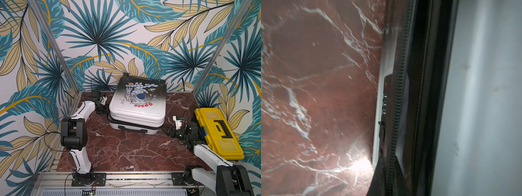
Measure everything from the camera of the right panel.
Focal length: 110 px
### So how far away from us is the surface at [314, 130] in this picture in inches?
5.9 in

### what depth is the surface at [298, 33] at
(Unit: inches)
5.3 in

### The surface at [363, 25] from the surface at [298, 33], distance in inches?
3.4 in

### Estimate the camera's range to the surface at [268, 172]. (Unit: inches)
5.2 in

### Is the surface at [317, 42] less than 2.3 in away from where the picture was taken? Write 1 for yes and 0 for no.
0

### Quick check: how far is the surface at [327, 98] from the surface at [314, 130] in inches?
1.8 in

